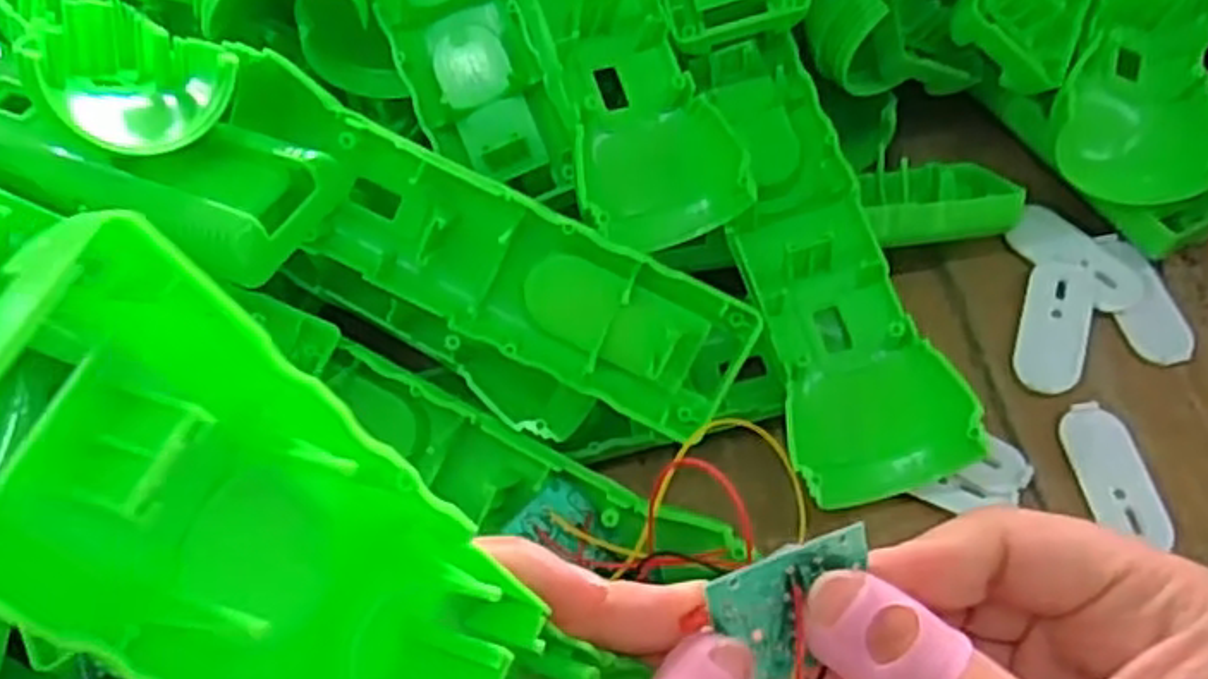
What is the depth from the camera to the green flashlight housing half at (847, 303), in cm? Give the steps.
Edge pixels: (698, 60), (915, 490)
Actual span across the line of sight ≈ 14.7 cm
Span in pixels = √((915 − 698)² + (490 − 60)²) = 482 px
Focal length ≈ 1020 px
Distance from the camera = focal length × actual span ÷ span in pixels = 1020 × 14.7 ÷ 482 = 31.1 cm
